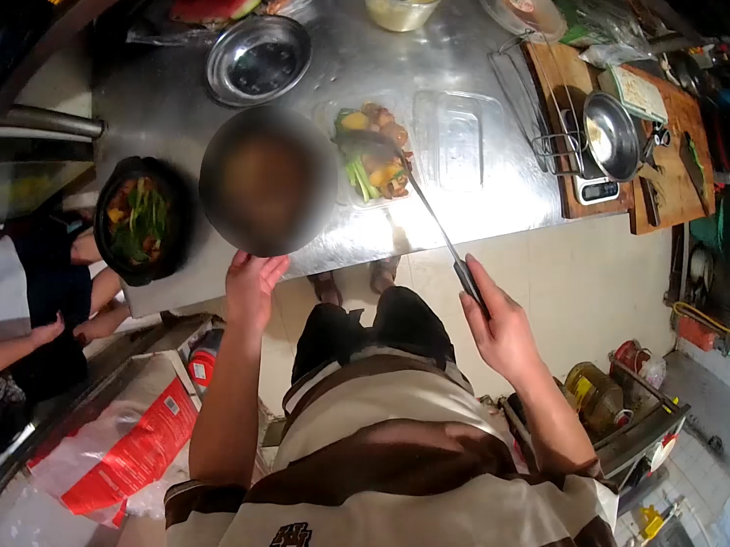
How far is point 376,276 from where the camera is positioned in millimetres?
1269

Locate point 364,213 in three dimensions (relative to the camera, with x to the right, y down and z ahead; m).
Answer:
(-0.001, -0.090, 0.447)

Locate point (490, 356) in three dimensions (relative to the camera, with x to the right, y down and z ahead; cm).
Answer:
(14.0, 9.0, 30.6)

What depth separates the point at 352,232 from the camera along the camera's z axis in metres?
0.458

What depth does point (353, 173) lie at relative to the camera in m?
0.400

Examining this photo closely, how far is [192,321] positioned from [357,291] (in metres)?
0.760

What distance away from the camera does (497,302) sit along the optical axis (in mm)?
303

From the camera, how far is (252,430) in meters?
0.345

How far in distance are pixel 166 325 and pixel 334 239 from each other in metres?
1.210

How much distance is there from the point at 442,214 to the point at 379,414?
315 millimetres

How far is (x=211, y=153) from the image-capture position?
1.274ft

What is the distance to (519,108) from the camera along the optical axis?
0.422 metres

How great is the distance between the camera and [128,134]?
0.390 metres

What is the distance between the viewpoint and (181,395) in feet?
2.666

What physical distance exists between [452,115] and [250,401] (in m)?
0.515

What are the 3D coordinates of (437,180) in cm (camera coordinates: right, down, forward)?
(11.2, -14.4, 44.5)
